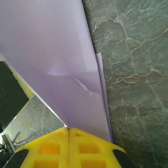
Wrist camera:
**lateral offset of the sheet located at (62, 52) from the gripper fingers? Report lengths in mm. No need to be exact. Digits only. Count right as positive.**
-7

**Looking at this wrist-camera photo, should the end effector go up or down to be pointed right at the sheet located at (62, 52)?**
up

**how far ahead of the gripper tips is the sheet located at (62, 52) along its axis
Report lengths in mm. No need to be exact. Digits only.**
37

